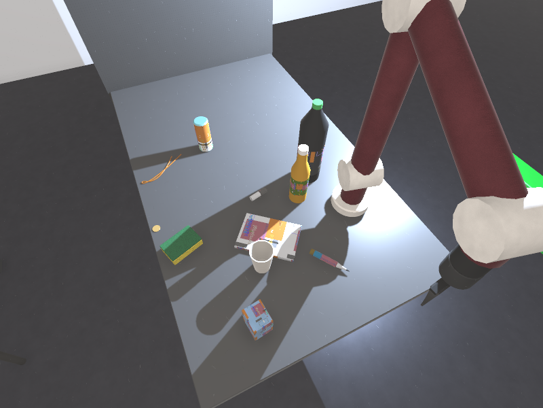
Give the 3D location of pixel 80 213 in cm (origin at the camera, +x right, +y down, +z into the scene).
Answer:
(-112.8, 5.8, 182.3)

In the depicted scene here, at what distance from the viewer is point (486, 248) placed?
0.446m

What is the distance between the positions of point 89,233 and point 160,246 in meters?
1.078

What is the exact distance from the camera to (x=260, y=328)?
2.426 ft

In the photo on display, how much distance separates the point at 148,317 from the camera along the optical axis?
147.6 cm

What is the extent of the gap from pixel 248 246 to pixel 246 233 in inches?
1.84

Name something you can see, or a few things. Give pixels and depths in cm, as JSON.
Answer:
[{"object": "box", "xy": [257, 319], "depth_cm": 75.1}, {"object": "marker", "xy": [326, 259], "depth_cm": 92.1}, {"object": "cup", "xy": [261, 254], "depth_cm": 91.7}, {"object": "sponge", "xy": [181, 245], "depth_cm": 92.7}]

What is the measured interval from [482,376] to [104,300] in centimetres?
177.6

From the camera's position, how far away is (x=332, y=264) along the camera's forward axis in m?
0.916

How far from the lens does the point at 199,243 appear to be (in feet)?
3.125

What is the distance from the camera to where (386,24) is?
593 millimetres

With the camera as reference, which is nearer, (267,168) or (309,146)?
(309,146)

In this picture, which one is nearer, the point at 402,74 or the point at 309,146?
the point at 402,74

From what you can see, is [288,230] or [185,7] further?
[185,7]

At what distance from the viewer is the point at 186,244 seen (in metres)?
0.929

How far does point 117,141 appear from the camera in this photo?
2.188m

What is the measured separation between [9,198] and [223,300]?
1.810 metres

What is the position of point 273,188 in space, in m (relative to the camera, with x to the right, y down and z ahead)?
(0.008, -0.054, 1.099)
